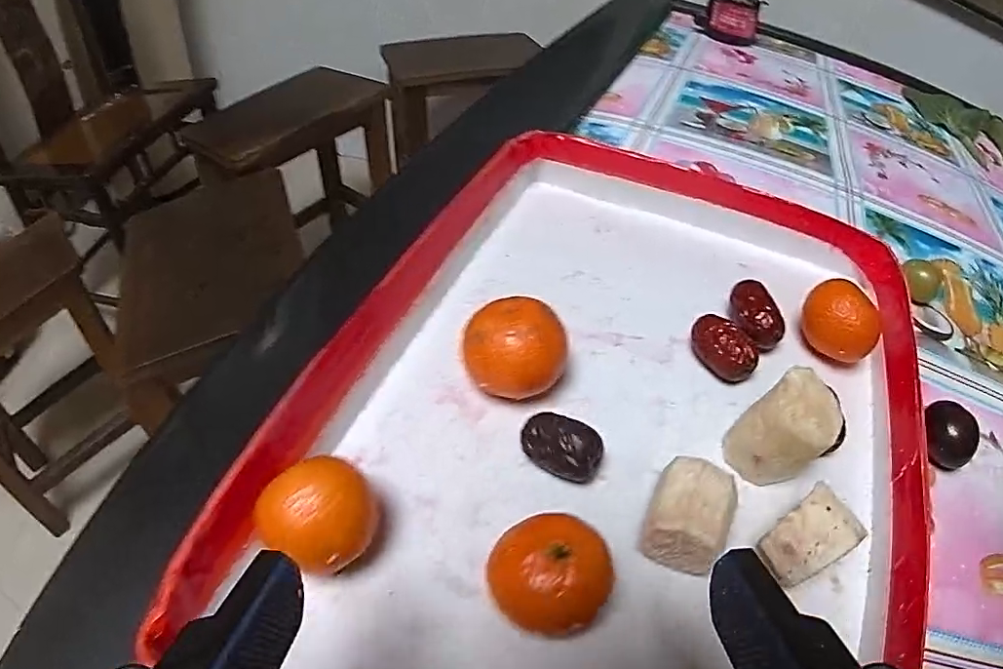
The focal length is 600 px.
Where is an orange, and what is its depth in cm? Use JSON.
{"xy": [514, 348], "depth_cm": 19.8}
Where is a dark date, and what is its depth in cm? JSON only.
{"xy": [560, 446], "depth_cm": 19.2}
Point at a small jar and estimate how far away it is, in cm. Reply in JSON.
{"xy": [733, 12], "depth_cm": 50.6}
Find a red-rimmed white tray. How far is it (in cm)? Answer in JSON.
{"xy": [911, 497], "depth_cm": 17.3}
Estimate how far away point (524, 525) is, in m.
0.162
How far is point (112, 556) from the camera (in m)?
0.174
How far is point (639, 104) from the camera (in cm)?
40.1
